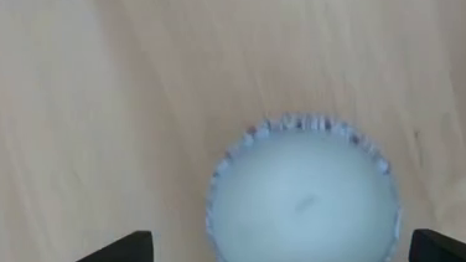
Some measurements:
From the gripper's perspective, how far above or below its aim is the round candle?
Answer:
0.005 meters up
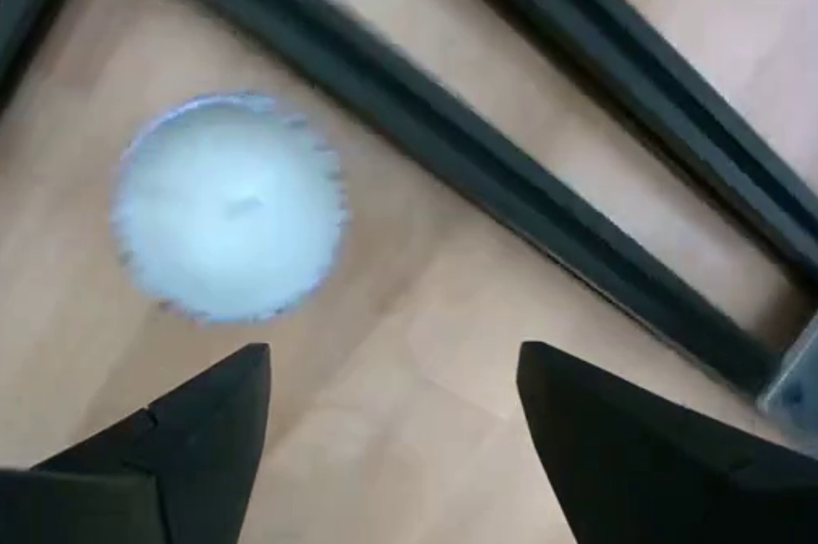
From the gripper's perspective, how far above or below its aim is the black frame rail @ x=277, y=8?
Answer:
0.074 meters up
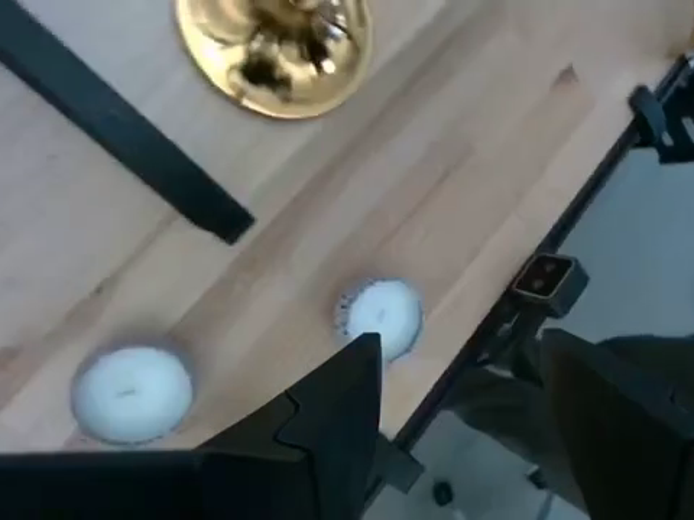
From the gripper's perspective, how far above or below its aim is the white candle @ x=132, y=389?
Answer:
0.096 meters down
